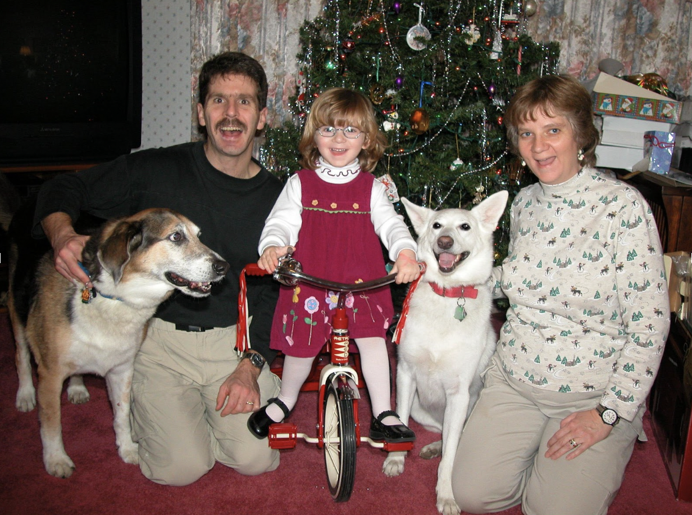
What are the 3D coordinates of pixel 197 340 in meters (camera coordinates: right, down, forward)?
(-0.68, 0.38, 2.44)

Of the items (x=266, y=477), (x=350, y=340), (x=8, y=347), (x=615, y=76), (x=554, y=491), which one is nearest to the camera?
(x=554, y=491)

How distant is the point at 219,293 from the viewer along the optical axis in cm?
249

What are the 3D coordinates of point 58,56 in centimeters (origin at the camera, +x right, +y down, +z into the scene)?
(-211, -148, 392)

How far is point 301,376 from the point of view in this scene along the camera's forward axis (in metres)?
2.29

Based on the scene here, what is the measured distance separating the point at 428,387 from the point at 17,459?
6.06 feet

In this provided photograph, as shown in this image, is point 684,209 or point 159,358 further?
point 684,209

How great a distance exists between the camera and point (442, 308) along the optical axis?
226 centimetres

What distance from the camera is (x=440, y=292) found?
2.29 metres

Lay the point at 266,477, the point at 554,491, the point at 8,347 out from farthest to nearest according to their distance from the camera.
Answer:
the point at 8,347 → the point at 266,477 → the point at 554,491

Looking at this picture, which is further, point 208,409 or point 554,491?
point 208,409

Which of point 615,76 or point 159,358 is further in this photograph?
point 615,76

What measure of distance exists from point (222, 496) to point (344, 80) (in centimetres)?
247

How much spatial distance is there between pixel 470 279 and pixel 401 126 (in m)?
1.41

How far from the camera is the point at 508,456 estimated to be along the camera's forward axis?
7.07ft

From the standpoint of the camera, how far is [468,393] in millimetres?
2258

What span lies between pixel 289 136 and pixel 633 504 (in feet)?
9.15

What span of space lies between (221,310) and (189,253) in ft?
1.45

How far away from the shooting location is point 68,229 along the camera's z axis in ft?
7.07

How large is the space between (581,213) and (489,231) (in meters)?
0.39

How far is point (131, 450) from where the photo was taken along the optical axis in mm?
2418

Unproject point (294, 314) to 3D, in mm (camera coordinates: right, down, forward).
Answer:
(-217, 238, 2248)

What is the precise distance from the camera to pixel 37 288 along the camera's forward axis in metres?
2.35
